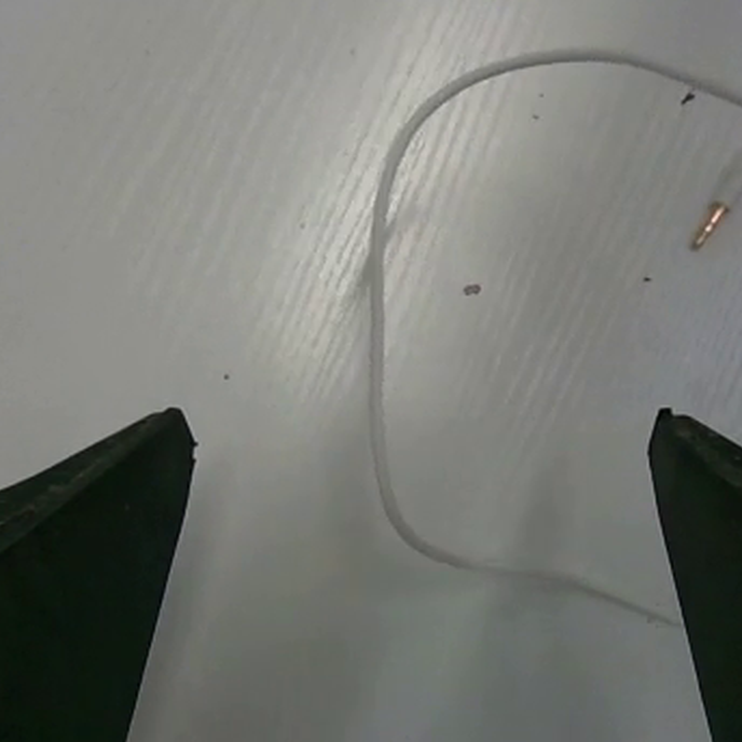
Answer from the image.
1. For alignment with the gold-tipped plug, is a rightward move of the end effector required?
yes
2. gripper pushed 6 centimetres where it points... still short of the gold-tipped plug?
yes
